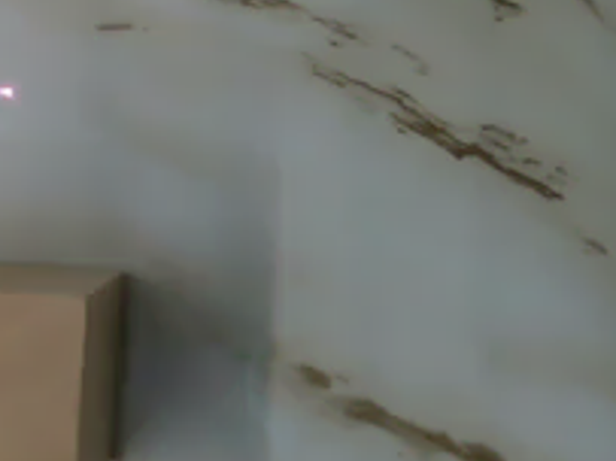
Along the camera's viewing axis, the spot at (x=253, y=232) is 40.7 cm out.
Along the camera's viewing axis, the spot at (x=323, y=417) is 41.1 cm out.
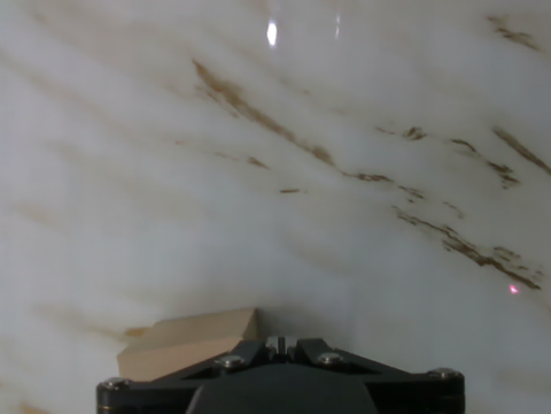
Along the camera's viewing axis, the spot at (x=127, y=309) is 28.5 cm out.
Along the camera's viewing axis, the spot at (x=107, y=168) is 28.5 cm out.
